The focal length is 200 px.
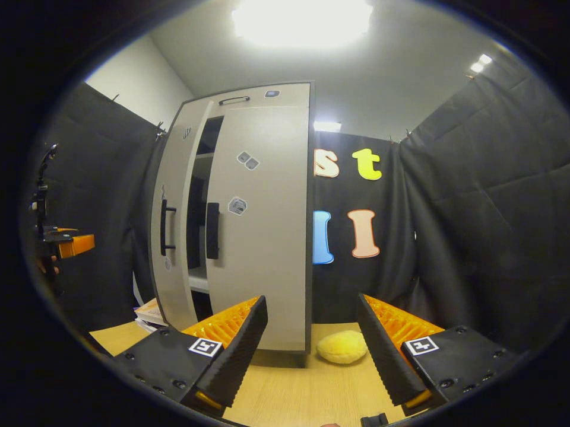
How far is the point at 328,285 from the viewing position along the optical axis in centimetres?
95.8

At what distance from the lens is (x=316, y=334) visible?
719 millimetres

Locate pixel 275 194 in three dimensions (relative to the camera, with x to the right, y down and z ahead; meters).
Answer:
(-0.024, -0.051, 0.453)

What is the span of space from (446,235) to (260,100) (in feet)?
3.403

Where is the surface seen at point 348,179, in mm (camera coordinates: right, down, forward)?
(385, -237, 1104)

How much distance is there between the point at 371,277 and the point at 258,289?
0.797 metres

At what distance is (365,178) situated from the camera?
1.117 metres

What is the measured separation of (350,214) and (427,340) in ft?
3.385

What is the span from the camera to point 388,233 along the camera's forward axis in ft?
3.310

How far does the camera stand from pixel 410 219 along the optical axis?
97.0 centimetres

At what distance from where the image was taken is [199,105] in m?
0.578

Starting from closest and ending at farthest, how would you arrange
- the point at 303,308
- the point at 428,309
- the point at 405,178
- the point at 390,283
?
the point at 303,308, the point at 428,309, the point at 390,283, the point at 405,178

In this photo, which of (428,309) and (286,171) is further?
(428,309)

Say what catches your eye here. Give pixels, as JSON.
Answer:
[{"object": "wooden table", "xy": [298, 391]}]

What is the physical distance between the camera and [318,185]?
3.533 feet

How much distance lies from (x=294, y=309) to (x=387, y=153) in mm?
1307

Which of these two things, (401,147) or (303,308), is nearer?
(303,308)

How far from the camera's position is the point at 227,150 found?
47.4cm
